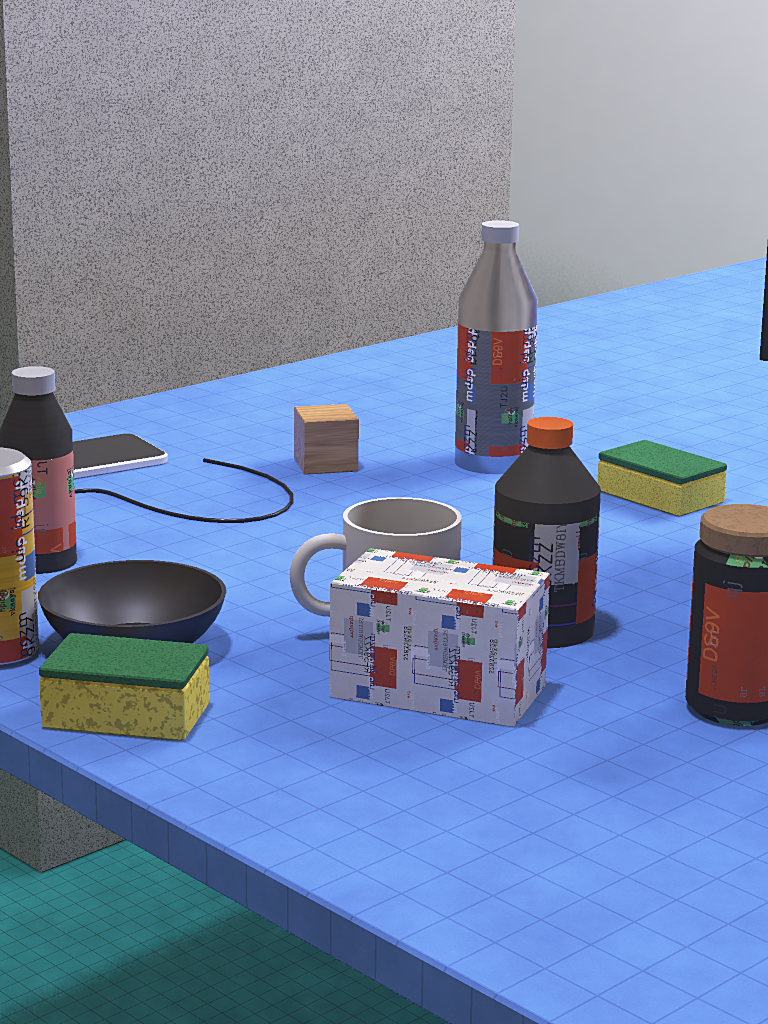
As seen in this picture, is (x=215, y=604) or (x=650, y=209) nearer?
(x=215, y=604)

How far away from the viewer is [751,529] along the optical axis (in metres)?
1.271

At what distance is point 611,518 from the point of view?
167.3cm

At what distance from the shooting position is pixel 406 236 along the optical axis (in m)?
2.714

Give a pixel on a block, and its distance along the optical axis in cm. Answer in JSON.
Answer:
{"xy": [326, 439], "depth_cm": 176.3}

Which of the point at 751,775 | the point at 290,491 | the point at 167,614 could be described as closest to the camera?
the point at 751,775

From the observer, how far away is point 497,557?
142.4 cm

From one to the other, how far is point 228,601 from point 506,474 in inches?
8.73

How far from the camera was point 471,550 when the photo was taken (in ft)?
5.247

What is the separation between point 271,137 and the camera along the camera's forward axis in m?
2.521

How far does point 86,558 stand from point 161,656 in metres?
0.294

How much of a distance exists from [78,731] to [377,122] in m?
1.486

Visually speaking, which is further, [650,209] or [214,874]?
[650,209]

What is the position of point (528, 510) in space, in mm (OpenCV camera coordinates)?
(93, -1, 1393)

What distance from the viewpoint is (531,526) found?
4.578ft

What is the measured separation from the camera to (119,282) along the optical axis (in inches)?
95.17

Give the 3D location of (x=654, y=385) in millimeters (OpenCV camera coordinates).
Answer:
(257, -120, 2044)

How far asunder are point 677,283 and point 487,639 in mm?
1253
